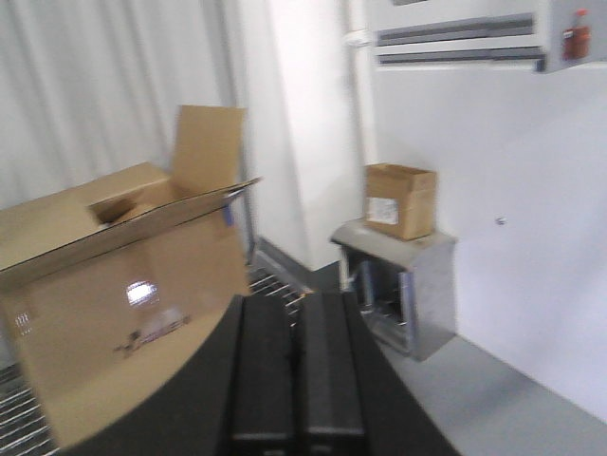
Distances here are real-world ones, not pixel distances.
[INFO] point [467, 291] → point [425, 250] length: 0.23 meters
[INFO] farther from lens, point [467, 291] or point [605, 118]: Point [467, 291]
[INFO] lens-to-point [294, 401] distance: 0.08 meters
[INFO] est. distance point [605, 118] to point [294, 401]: 1.09 meters
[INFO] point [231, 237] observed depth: 1.11 meters
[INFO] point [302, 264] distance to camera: 1.83 meters
